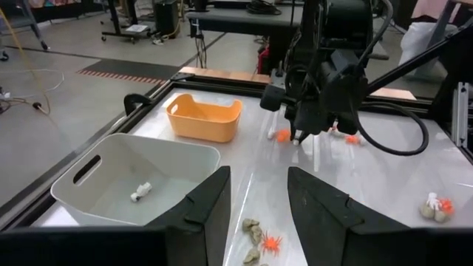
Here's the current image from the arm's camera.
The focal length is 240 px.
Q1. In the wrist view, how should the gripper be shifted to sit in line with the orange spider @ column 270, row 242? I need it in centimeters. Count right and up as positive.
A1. (+3.3, -19.6)

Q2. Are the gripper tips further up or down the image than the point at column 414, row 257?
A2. up

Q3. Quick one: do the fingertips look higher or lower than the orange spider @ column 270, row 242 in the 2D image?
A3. higher

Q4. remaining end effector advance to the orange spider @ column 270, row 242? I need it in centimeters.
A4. 16.2

